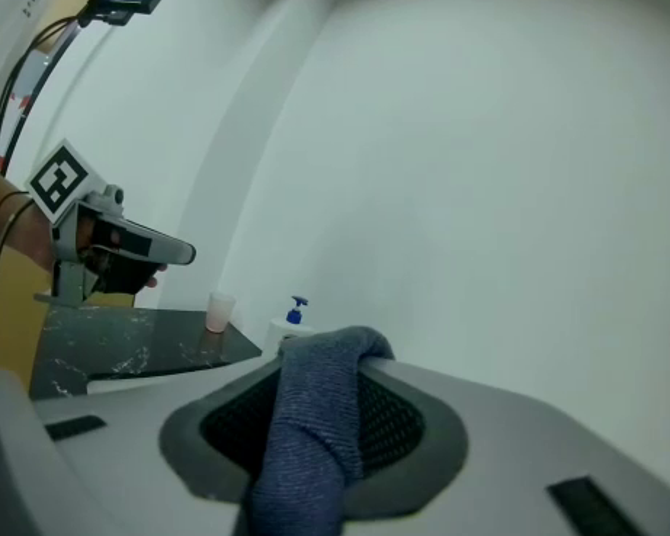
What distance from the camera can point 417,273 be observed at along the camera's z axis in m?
0.431

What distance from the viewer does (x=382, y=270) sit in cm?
46.7

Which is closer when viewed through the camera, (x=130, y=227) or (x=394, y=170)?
(x=130, y=227)

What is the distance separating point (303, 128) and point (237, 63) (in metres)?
0.436

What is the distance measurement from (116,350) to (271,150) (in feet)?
2.460

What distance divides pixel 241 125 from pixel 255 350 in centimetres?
72.7

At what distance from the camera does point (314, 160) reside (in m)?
0.599

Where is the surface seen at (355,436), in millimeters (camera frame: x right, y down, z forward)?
(9, 65, 75)

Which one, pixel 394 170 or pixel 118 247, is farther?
pixel 394 170

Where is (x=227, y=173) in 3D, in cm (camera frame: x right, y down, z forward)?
(-35.7, -31.5, 63.9)

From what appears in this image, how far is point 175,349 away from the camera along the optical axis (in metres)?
0.410

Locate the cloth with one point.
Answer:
[311, 465]

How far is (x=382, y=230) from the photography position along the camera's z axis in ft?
1.568

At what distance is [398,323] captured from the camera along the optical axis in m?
0.436

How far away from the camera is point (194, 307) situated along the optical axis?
26.33 inches

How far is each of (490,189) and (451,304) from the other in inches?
9.36

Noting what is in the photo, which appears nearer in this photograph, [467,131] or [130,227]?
[130,227]

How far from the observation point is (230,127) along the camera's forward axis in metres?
0.589
